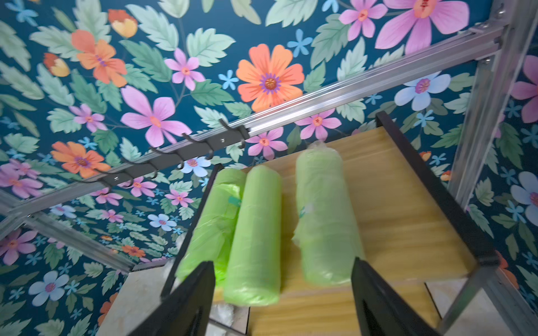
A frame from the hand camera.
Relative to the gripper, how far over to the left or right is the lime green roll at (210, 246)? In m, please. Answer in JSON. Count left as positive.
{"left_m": 0.075}

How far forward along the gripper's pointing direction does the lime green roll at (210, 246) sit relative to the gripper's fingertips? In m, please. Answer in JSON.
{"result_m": 0.075}

